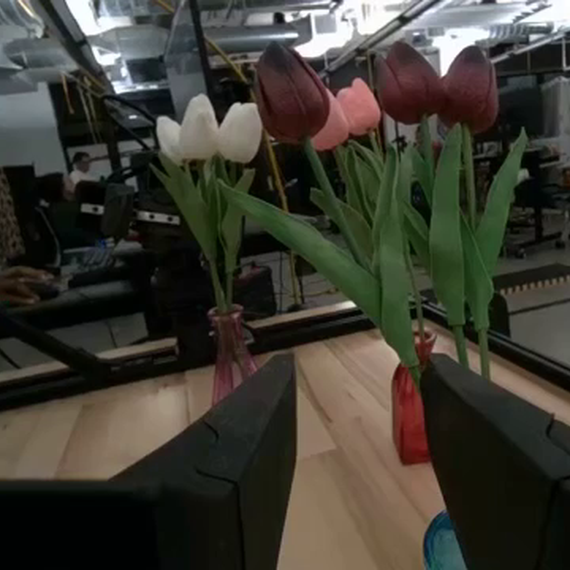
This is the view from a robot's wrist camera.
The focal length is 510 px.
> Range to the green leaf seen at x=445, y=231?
Depth: 25.4 centimetres.
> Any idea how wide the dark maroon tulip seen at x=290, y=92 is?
Around 3.1 centimetres across.
